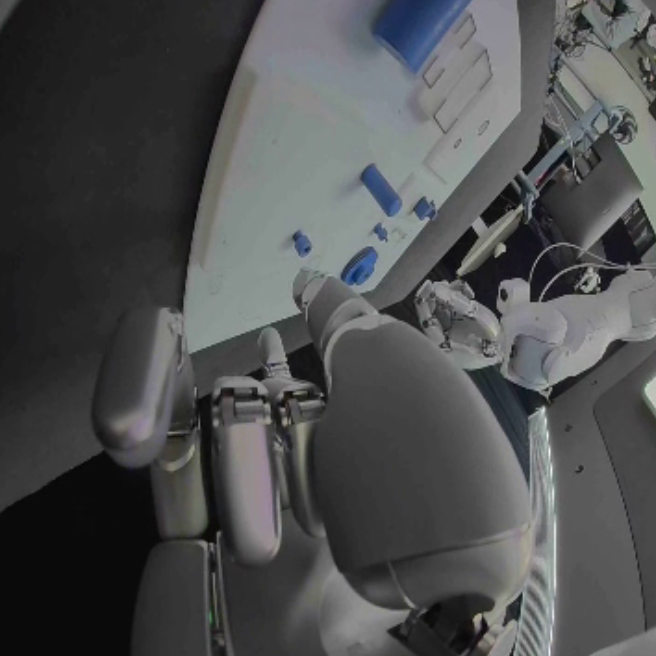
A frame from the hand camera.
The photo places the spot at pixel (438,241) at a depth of 23 inches.
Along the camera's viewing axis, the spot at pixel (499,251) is 73 inches out.
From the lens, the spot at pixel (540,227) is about 66 inches away.
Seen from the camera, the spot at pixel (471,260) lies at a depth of 61 inches.
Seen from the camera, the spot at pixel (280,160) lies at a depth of 5 inches.
